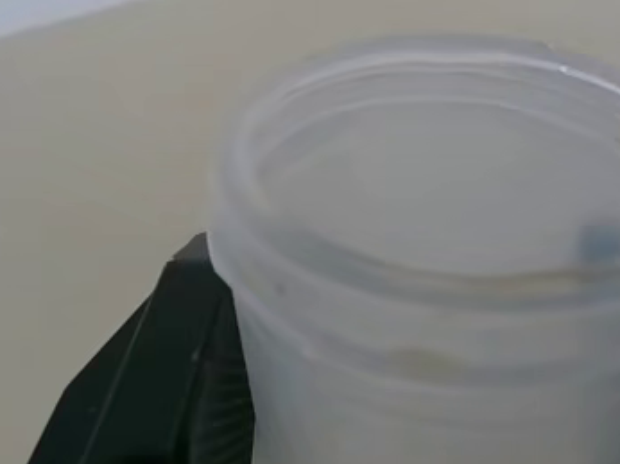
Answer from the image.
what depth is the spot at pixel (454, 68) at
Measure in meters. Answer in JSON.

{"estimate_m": 0.080}

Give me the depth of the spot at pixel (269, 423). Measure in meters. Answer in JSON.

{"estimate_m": 0.074}

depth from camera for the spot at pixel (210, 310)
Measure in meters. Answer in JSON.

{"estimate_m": 0.070}

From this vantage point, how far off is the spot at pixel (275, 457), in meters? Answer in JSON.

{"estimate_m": 0.078}

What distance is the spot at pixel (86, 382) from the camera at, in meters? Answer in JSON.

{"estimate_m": 0.065}

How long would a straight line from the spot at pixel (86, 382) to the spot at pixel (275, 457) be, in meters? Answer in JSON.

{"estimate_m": 0.023}

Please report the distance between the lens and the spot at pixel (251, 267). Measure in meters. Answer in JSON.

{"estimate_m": 0.066}

